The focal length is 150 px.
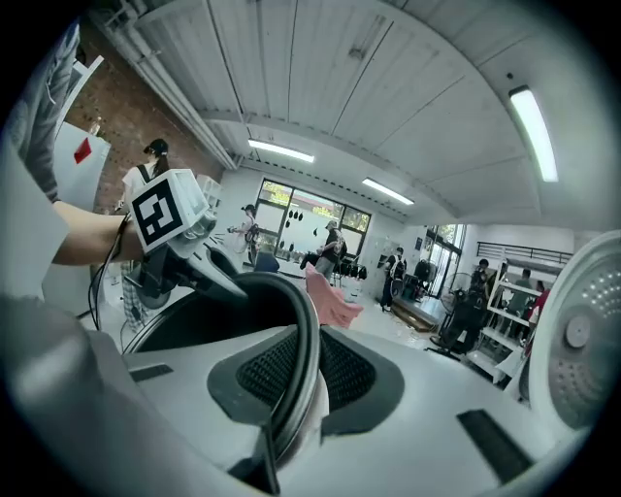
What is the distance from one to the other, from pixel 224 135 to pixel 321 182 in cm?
269.0

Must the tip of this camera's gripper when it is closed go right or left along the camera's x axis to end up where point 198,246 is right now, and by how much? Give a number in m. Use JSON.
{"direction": "left", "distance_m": 0.141}

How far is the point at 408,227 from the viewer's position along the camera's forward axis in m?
4.43

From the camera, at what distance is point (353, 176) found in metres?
3.04

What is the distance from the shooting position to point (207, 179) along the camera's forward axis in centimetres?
258.0

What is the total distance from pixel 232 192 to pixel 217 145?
147.9 cm

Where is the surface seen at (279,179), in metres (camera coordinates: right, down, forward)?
(-0.897, -2.136, 3.897)

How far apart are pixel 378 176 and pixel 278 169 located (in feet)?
8.56

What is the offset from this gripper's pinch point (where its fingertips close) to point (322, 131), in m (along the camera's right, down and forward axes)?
(0.190, -1.981, 1.812)

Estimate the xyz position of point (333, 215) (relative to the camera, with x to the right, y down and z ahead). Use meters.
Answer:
(0.685, -1.177, 4.390)

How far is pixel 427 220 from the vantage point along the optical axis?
3.46m

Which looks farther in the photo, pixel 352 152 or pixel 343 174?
pixel 343 174

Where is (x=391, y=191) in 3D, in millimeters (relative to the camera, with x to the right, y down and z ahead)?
(1547, -1184, 2484)

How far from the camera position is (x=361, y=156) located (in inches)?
83.06

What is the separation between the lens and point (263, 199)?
4025 millimetres

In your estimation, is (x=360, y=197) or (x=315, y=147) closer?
(x=315, y=147)

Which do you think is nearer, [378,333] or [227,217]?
[378,333]

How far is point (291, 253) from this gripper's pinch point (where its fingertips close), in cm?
437.2

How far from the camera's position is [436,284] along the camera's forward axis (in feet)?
16.17

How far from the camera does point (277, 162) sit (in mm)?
3349

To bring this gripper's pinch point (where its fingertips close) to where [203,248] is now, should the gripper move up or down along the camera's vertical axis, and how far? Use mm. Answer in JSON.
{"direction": "up", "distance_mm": 59}

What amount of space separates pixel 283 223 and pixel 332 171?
200.7 cm

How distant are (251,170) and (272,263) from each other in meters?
3.06

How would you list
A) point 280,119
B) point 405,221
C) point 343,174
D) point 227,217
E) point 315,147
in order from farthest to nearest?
point 405,221
point 227,217
point 343,174
point 315,147
point 280,119

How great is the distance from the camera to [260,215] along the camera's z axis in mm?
4112

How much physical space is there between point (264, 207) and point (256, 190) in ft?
1.75

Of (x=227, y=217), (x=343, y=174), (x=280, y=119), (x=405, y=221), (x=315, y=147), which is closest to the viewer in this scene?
(x=280, y=119)
